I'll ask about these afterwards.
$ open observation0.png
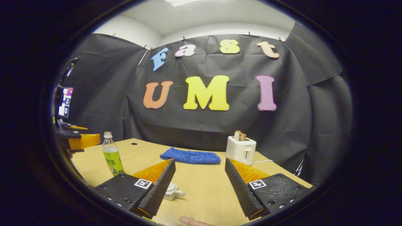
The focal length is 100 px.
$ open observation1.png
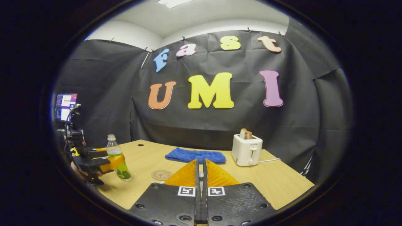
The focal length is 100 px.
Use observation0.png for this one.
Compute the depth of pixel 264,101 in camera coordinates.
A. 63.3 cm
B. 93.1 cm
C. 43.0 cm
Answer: A
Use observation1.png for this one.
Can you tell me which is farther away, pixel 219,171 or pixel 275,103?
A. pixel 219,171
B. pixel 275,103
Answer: B
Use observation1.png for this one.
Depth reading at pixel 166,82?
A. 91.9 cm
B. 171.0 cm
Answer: A
